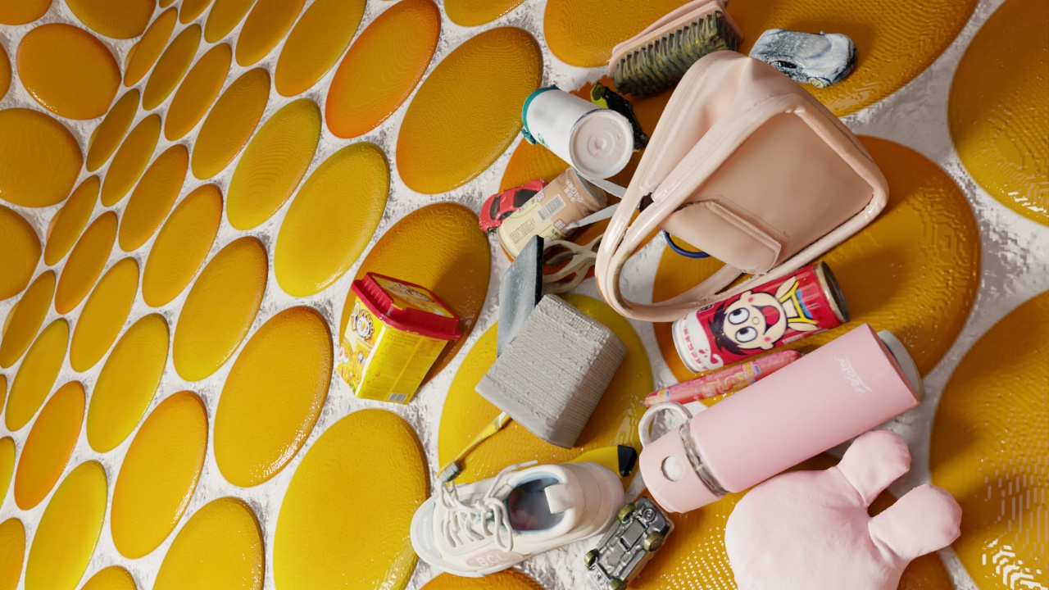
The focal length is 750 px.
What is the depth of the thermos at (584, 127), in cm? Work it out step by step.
Edge pixels: (523, 104), (630, 158)
Actual size across the view ≈ 12.9 cm
Size in the image = √((630 - 523)² + (158 - 104)²) = 120 px
Depth = focal length × actual size / size in the image = 750 × 12.9 / 120 = 80.6 cm
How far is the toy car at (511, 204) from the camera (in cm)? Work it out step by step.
Edge pixels: (482, 230), (541, 179)
Actual size across the view ≈ 9.3 cm
Size in the image = √((541 - 482)² + (230 - 179)²) = 78 px
Depth = focal length × actual size / size in the image = 750 × 9.3 / 78 = 89.4 cm
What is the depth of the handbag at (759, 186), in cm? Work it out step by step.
Edge pixels: (822, 103), (615, 310)
Actual size across the view ≈ 24.0 cm
Size in the image = √((822 - 615)² + (310 - 103)²) = 293 px
Depth = focal length × actual size / size in the image = 750 × 24.0 / 293 = 61.4 cm
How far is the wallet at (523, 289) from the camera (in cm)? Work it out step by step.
Edge pixels: (538, 236), (497, 356)
Actual size across the view ≈ 13.4 cm
Size in the image = √((538 - 497)² + (356 - 236)²) = 127 px
Depth = focal length × actual size / size in the image = 750 × 13.4 / 127 = 79.1 cm
